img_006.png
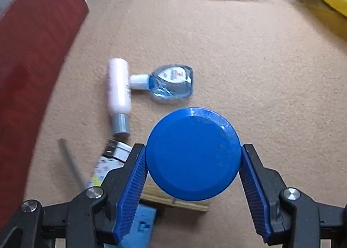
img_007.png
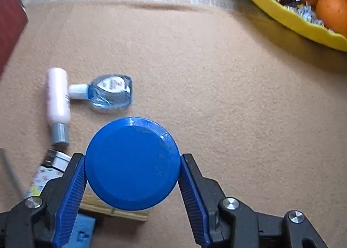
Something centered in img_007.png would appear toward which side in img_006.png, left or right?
Right
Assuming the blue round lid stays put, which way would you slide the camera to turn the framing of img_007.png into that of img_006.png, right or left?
Left
